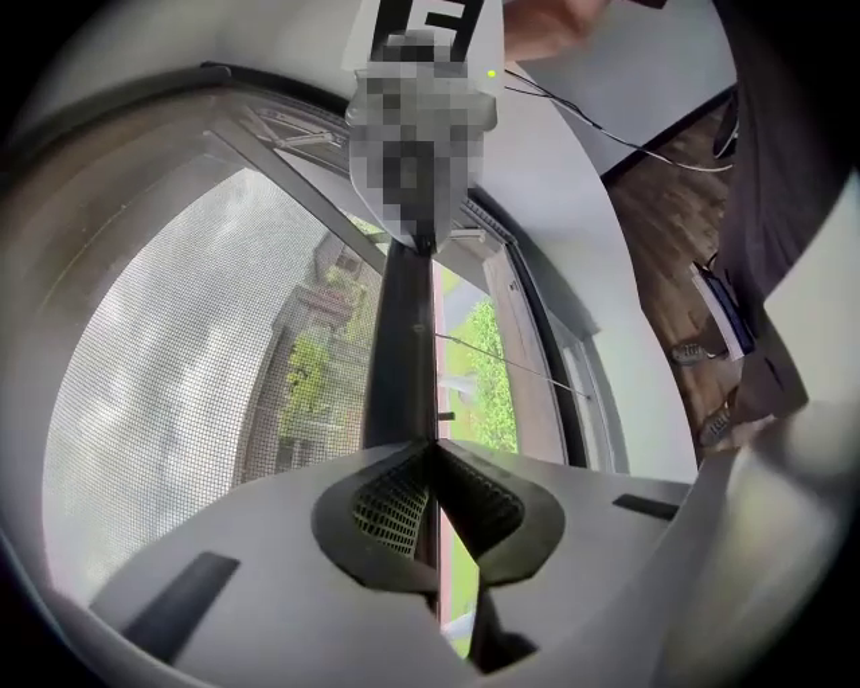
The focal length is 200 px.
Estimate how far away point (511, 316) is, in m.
0.42
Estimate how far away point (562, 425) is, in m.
0.27
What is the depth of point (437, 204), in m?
0.13
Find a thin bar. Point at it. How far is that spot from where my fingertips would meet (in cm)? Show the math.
Where the fingertips would meet: at (444, 437), depth ≈ 11.0 cm
Thin bar: at (399, 348), depth ≈ 11.9 cm
Forward = object depth - fingertip depth = 11.9 - 11.0 = 0.9 cm
Right of the fingertips ≈ -2.6 cm
Down from the fingertips ≈ -5.1 cm
Straight-line distance = √(forward² + right² + down²) = √(0.9² + (-2.6)² + (-5.1)²) = 5.8 cm
